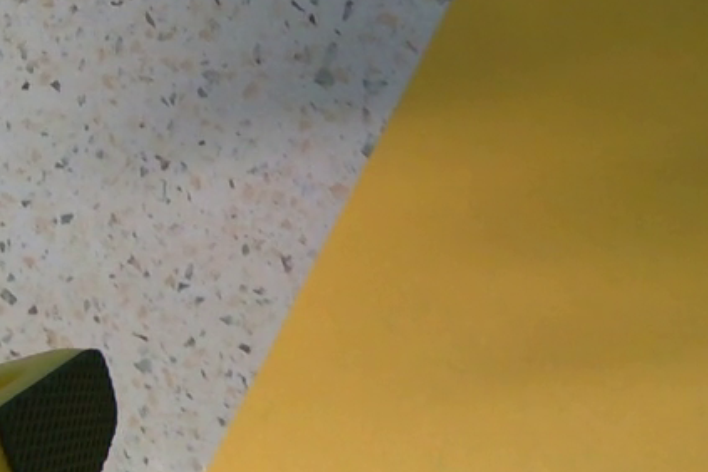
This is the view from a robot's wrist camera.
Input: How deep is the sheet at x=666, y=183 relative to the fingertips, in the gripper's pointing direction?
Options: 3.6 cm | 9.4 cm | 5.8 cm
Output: 3.6 cm
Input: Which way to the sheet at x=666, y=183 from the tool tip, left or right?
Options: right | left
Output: right
